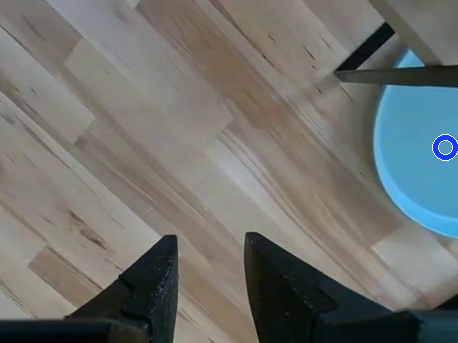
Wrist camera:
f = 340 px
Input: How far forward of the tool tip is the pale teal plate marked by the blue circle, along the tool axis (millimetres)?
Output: 166
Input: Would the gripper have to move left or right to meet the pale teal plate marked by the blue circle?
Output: right
